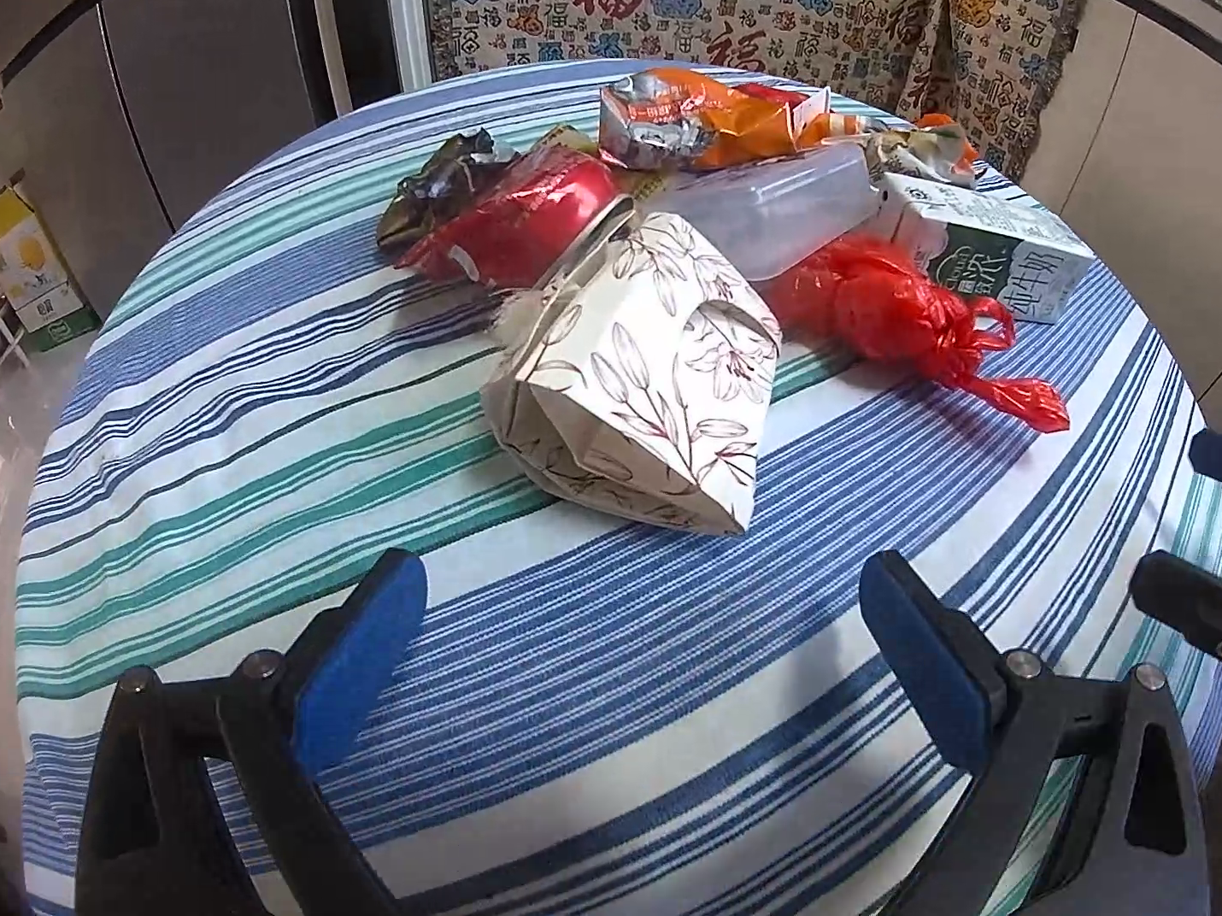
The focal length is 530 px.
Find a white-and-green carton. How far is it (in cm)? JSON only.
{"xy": [975, 243], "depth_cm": 18.3}
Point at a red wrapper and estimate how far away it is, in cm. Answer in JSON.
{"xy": [510, 238], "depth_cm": 15.7}
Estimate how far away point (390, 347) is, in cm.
18.1
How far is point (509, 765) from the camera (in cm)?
9.9
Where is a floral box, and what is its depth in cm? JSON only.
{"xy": [633, 396], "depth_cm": 12.0}
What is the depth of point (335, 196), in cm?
25.5
